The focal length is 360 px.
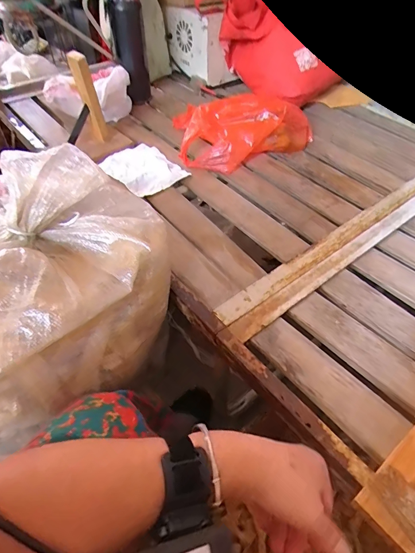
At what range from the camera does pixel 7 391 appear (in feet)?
1.164

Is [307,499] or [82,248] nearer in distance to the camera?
[307,499]

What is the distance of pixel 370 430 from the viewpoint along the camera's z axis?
1.310ft

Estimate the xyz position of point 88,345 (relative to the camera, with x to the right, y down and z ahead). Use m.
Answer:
(-0.136, 0.079, 0.418)

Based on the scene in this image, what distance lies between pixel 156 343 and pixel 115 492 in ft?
1.821

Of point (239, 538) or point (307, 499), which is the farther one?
point (239, 538)

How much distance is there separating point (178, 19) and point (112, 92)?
30.7 centimetres

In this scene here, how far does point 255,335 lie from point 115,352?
0.598 feet

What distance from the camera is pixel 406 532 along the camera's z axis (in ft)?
1.009

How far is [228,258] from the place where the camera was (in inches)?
23.04

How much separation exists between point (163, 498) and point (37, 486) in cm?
8.5

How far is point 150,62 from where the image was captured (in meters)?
0.975

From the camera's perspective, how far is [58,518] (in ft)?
0.778

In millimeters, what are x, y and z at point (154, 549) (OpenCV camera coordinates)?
(-37, 189, 256)

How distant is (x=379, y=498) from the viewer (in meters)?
0.329

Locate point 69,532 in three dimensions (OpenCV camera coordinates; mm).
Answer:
(-89, 165, 239)

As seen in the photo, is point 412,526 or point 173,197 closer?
point 412,526

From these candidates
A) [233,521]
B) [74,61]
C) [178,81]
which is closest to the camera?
[233,521]

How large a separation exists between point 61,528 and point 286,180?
648mm

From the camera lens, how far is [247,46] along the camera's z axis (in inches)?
36.07

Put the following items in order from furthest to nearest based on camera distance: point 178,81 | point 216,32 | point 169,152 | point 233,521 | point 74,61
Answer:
point 178,81 → point 216,32 → point 169,152 → point 74,61 → point 233,521

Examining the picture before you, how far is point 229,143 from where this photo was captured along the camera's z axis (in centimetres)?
70.5
